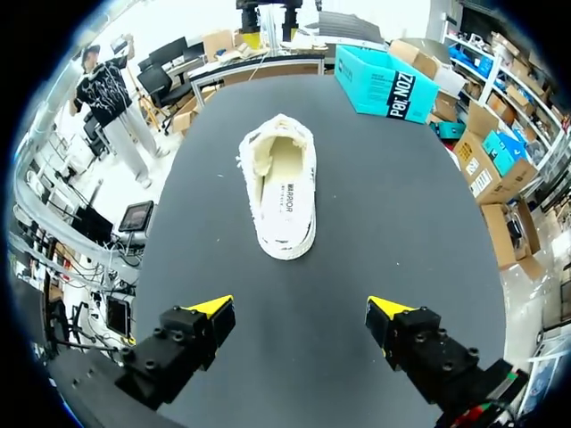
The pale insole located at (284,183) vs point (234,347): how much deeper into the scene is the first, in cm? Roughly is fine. 6 centimetres
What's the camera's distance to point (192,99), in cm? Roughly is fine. 147 centimetres
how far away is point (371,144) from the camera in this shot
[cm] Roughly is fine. 34 centimetres
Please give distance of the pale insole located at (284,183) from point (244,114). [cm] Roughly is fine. 31 centimetres
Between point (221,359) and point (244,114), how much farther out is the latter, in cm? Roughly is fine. 23 centimetres
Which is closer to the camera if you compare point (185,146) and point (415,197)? Point (415,197)
